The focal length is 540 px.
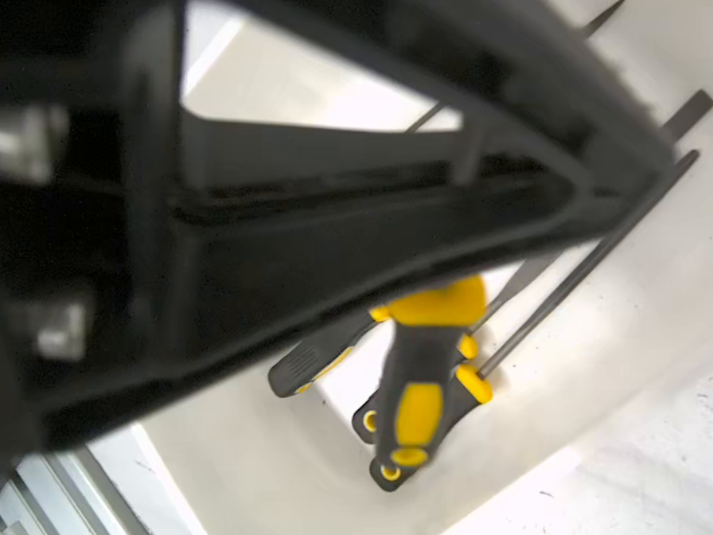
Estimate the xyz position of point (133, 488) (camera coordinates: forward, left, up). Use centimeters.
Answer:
(30.0, 11.6, -11.0)

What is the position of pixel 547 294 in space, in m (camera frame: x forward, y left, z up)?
(0.201, -0.075, -0.010)

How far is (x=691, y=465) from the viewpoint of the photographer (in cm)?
18.1

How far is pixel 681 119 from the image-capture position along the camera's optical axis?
0.591 ft

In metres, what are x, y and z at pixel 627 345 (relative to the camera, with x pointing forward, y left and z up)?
(0.190, -0.103, -0.027)

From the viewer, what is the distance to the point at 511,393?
209mm

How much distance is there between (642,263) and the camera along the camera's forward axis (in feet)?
0.61

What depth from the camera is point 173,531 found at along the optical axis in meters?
0.29

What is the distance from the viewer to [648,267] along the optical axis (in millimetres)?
186

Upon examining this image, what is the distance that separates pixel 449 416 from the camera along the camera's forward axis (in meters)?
0.21

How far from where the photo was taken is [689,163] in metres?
0.18

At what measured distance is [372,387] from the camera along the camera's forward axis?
0.23m
